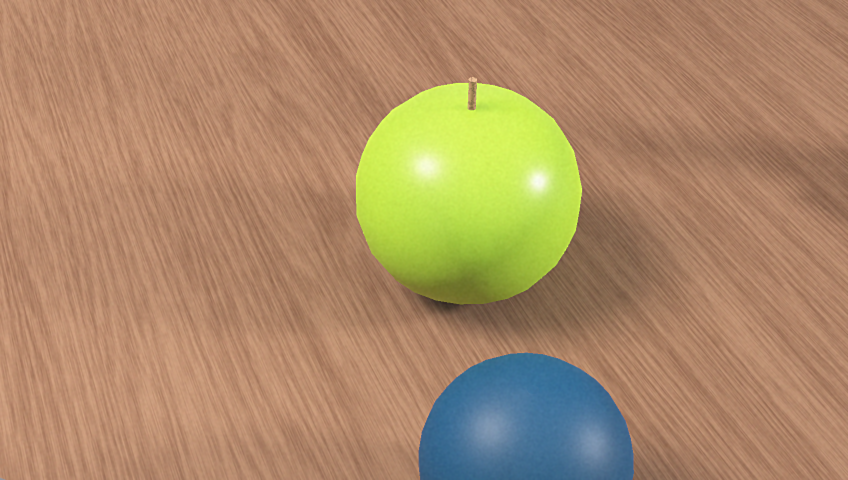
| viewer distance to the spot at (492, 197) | 32.2cm |
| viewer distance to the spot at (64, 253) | 38.3cm |
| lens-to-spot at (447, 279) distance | 33.4cm |
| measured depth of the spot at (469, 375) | 28.0cm |
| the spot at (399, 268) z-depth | 34.0cm |
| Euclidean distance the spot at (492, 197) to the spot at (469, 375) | 6.3cm |
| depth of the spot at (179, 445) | 32.2cm |
